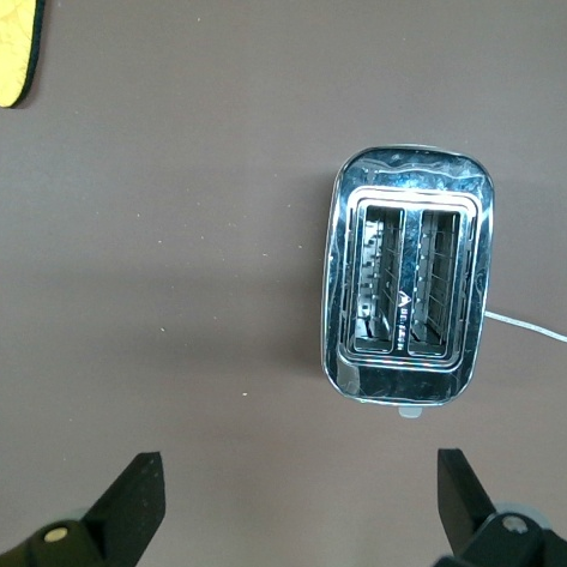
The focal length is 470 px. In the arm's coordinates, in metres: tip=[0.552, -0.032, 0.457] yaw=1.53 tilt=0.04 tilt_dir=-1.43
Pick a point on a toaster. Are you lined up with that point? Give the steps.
Toaster: pixel (410, 294)
Where the gripper would land: (329, 315)
Offset right in the image ≈ 0.076 m
Offset up in the image ≈ 0.020 m
Image right, in the arm's axes = (cos(yaw), sin(yaw)) = (cos(1.53), sin(1.53)) = (0.041, 0.999)
Image up, in the arm's axes = (-sin(yaw), cos(yaw)) = (-0.999, 0.041)
Move = offset right · image right + offset up · image up = 0.076 · (0.041, 0.999) + 0.020 · (-0.999, 0.041) = (-0.017, 0.077) m
Goal = tip + move = (0.552, -0.032) + (-0.017, 0.077) = (0.535, 0.045) m
Distance to move = √((-0.017)² + 0.077²) = 0.079 m
Lined up (within 0.02 m)? 0.079 ≥ 0.02, so no
